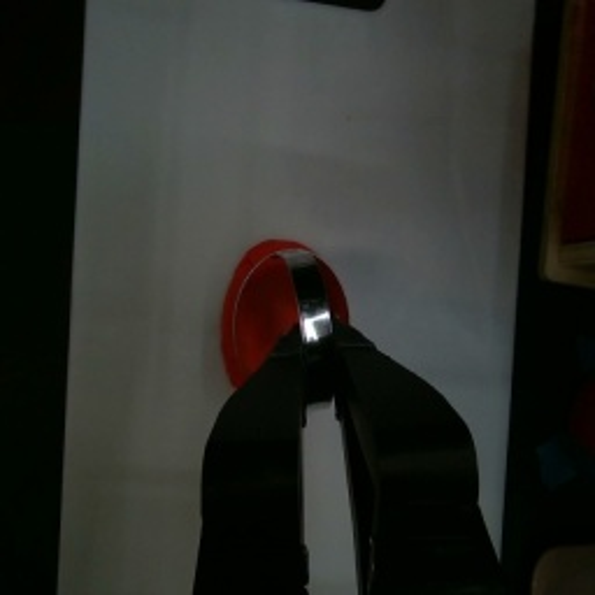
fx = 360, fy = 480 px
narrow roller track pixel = Not in this picture
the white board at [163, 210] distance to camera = 216mm
